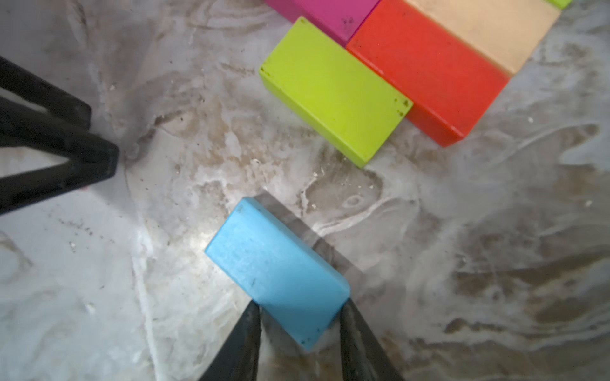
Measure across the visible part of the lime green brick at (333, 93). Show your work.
Physical span ≈ 5.9 cm
Edge pixels: (275, 48), (388, 136)
Apparent span = sqrt((388 - 275)^2 + (136 - 48)^2) = 143 px
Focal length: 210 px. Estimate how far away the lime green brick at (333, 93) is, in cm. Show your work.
Depth = focal length * physical span / apparent span = 210 * 5.9 / 143 = 8.7 cm
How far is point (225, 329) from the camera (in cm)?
10.1
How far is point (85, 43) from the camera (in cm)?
11.8
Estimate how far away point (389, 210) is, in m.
0.098
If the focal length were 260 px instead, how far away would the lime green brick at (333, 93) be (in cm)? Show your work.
Depth = focal length * physical span / apparent span = 260 * 5.9 / 143 = 10.7 cm
